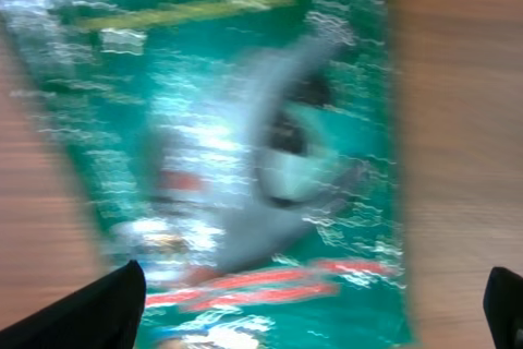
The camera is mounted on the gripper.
### How far must you still advance to be level with the packet seen at (207, 62)?
About 70 millimeters.

### Give the two-axis move, ignoring depth, that centers the gripper on the packet seen at (207, 62).
Left: 43 millimeters, up: 46 millimeters.

